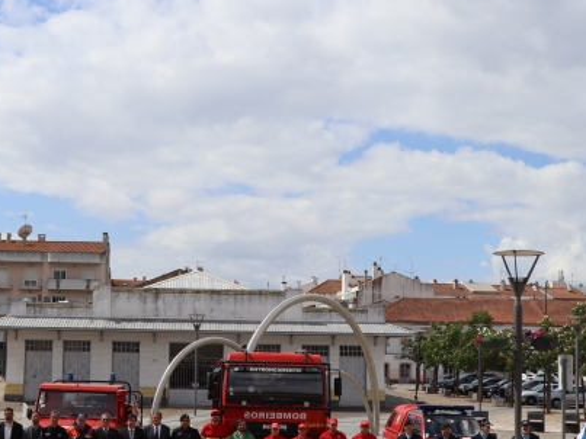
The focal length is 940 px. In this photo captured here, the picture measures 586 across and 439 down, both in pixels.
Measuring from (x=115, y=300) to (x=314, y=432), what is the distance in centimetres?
3318

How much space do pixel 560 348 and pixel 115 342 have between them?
21851 mm

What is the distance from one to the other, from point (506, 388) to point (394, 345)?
27226 millimetres

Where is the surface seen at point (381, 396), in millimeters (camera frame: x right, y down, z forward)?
(4911, 9893, 52886)

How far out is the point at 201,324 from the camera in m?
48.8

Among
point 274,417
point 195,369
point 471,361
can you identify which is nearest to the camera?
point 274,417

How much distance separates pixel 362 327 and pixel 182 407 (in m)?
10.2

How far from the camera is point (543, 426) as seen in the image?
34.5 metres

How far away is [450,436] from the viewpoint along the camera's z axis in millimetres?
17146

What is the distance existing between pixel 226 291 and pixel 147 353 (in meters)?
5.62

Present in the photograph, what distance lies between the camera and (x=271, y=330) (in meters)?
48.5

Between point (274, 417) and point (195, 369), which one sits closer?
point (274, 417)

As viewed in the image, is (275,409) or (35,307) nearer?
(275,409)

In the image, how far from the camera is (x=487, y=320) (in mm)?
56390

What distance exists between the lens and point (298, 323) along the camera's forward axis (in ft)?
164

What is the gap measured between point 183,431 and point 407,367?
65488mm

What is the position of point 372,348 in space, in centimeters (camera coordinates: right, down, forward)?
(419, 683, 5011)

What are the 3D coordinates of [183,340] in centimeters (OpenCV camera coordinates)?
(-572, 639, 4878)

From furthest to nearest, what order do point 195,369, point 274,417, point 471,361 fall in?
point 471,361 → point 195,369 → point 274,417

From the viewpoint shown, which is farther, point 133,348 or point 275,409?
point 133,348

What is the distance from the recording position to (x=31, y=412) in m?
17.8

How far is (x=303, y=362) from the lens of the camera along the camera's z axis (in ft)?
63.2

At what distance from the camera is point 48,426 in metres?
16.8
